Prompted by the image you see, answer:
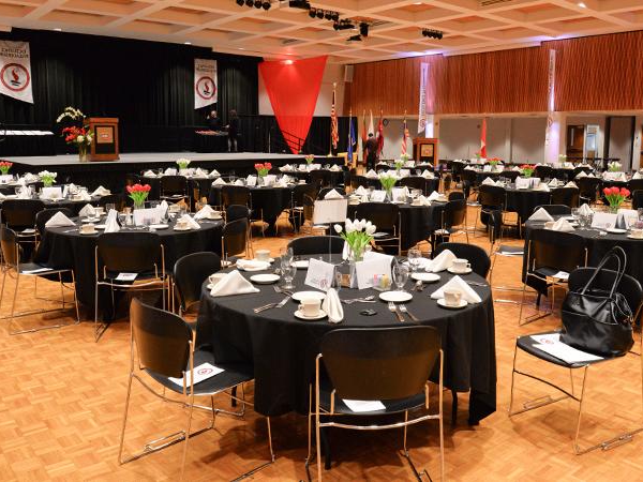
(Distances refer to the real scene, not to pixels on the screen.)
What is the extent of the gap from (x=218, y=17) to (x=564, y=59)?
9989 mm

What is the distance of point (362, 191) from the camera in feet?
29.5

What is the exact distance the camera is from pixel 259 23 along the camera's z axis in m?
17.7

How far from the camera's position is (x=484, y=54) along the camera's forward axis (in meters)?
21.1

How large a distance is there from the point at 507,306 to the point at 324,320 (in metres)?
3.74

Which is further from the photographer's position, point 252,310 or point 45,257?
point 45,257

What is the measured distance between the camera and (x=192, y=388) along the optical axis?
120 inches

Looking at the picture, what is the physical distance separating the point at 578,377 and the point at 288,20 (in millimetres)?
13811

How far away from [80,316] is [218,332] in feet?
10.3

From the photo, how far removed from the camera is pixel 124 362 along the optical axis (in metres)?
4.93

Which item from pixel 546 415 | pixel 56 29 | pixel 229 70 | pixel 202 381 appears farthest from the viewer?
pixel 229 70

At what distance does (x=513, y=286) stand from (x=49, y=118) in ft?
55.5

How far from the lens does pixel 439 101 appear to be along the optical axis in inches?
891

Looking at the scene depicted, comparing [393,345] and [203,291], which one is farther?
[203,291]

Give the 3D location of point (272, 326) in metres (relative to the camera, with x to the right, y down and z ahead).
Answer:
(-0.24, 0.42, 3.19)

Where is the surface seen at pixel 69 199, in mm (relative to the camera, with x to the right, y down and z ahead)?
(-3183, -521, 8320)

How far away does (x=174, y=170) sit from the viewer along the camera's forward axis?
1305cm

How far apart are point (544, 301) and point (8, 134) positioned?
1631 cm

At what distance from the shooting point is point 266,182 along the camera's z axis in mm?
10568

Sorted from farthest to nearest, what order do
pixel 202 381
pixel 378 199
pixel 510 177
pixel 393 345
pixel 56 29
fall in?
pixel 56 29
pixel 510 177
pixel 378 199
pixel 202 381
pixel 393 345

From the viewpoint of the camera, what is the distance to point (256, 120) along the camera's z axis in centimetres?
2387

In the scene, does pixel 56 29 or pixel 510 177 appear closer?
pixel 510 177

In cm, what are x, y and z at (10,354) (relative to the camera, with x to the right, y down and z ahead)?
(-241, 88, 512)
